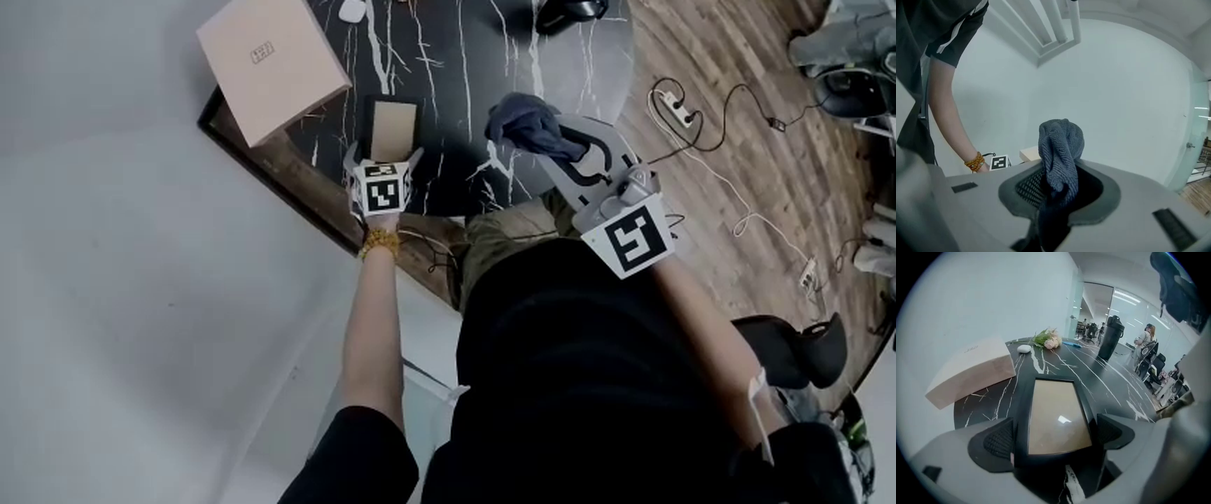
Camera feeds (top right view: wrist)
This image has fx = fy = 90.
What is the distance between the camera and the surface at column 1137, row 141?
0.723 m.
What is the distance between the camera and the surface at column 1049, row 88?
1.020 m.
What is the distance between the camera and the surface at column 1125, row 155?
0.794 m.
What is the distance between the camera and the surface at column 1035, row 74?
1.069 m.
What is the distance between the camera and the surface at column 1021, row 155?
0.577 m.
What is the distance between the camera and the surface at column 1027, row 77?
0.980 m.
